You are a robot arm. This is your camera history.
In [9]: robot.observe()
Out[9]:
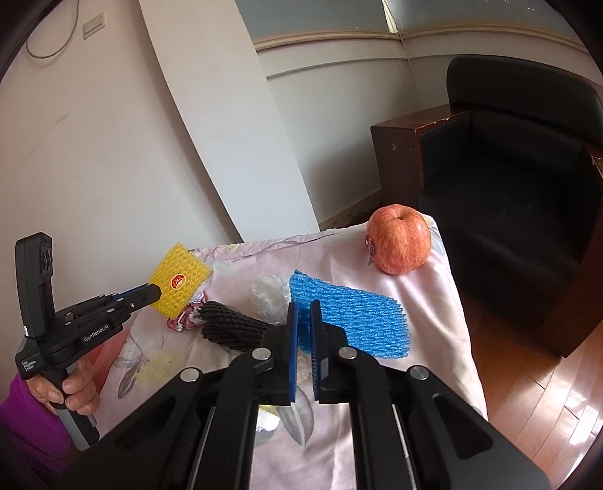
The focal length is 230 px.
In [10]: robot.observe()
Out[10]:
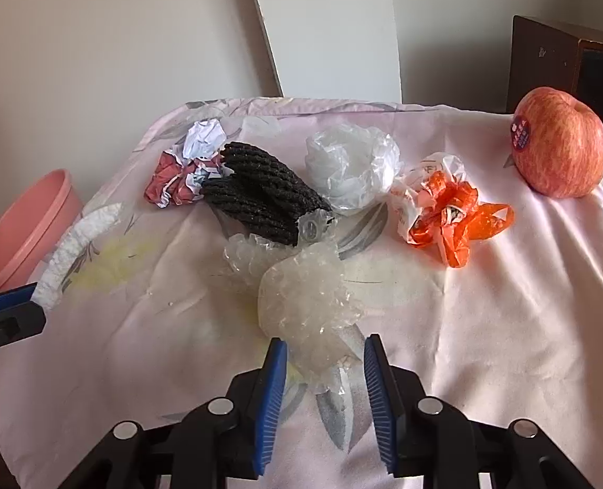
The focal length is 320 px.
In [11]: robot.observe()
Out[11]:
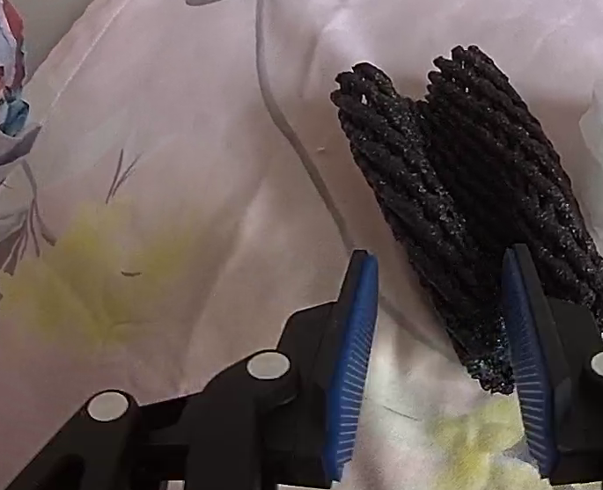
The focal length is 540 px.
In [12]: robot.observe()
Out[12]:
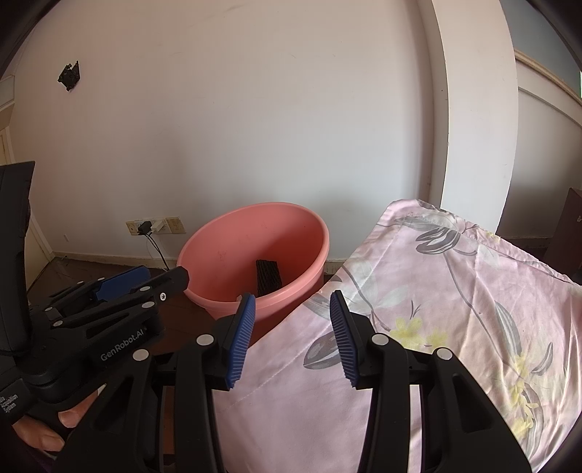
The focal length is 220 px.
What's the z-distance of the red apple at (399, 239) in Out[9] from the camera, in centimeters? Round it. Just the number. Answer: 23
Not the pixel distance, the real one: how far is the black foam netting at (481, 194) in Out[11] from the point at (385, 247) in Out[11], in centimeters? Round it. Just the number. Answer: 4
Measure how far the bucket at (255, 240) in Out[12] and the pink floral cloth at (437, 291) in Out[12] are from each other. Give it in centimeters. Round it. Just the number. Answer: 32
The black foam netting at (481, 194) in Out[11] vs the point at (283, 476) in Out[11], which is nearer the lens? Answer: point at (283, 476) in Out[11]
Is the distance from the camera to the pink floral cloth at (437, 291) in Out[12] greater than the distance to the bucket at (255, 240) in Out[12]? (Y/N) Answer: N
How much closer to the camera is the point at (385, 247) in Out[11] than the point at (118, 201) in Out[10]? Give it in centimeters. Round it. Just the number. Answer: 14
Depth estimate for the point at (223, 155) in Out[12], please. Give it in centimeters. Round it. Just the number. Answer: 70
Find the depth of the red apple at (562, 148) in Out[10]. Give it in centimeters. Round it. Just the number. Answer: 15
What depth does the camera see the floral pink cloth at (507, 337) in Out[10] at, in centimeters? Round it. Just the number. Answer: 13
